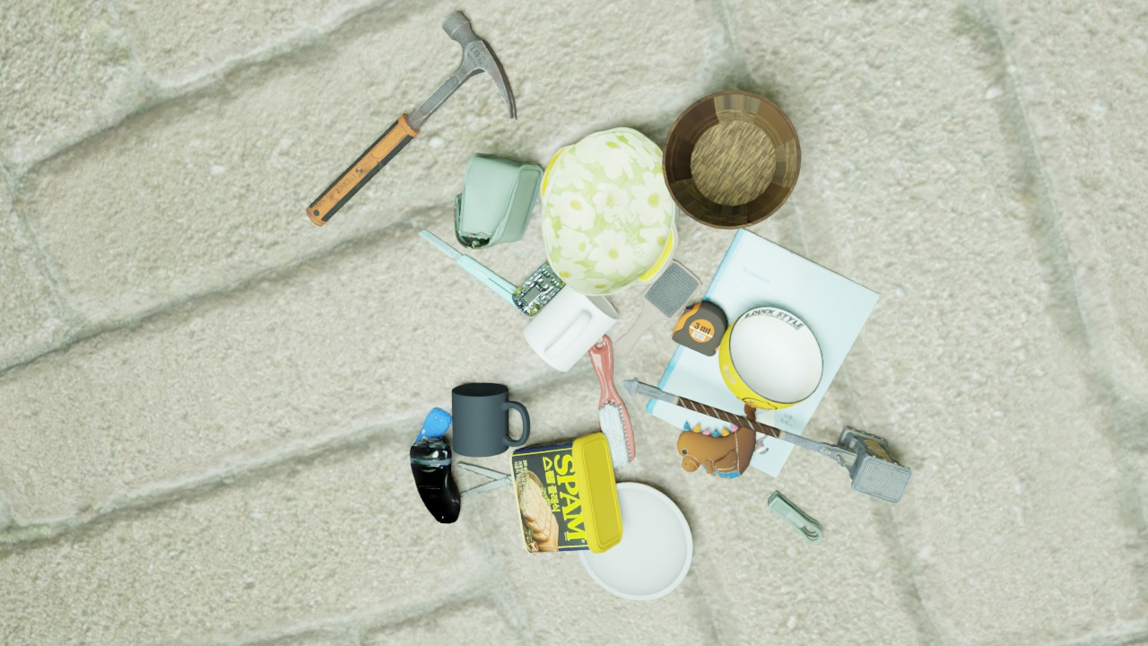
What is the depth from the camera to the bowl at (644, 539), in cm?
103.4
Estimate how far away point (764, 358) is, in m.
0.900
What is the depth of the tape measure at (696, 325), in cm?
96.8
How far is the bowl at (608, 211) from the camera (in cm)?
93.9
